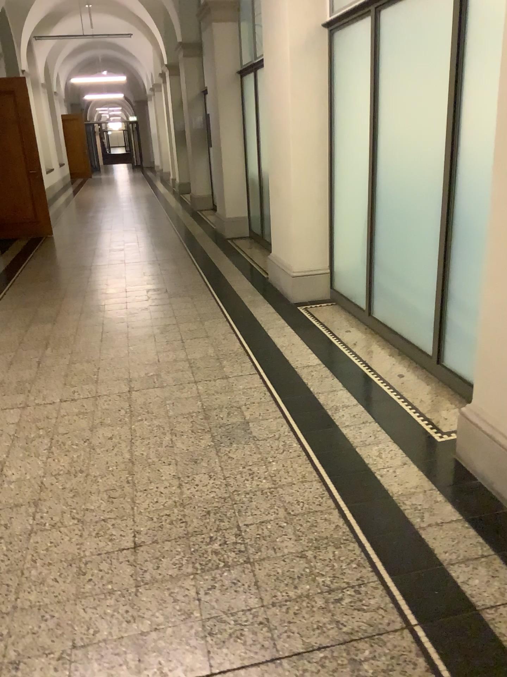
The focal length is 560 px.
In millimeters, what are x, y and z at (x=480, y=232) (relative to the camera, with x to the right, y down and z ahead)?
(1043, -478, 2592)

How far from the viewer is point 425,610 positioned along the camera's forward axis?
1.76 metres

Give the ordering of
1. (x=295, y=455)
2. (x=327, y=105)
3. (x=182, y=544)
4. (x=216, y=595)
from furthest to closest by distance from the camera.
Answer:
(x=327, y=105) → (x=295, y=455) → (x=182, y=544) → (x=216, y=595)

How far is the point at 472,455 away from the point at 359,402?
82 centimetres

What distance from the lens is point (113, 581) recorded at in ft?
6.42

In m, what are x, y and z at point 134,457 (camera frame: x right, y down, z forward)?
(-0.58, 0.58, 2.70)

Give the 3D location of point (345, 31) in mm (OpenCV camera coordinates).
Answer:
(709, -2361, 4359)

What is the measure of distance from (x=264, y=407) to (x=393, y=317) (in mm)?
1335

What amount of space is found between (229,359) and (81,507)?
165 cm

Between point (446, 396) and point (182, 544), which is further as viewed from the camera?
point (446, 396)

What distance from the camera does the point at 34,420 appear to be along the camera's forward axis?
3.14m

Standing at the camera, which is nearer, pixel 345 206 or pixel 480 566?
pixel 480 566

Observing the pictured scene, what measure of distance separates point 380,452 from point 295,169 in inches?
113

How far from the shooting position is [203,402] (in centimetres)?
323

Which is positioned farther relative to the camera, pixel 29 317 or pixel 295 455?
pixel 29 317

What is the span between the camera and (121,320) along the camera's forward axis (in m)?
4.68

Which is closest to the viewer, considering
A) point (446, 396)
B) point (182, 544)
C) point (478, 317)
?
point (182, 544)

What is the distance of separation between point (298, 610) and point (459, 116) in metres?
2.44

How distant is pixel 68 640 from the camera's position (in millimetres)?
1735

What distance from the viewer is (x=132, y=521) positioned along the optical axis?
2.26 metres

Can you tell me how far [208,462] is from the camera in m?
2.63

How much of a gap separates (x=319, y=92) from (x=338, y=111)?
11.1 inches

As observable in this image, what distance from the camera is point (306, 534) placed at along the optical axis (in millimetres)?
2141
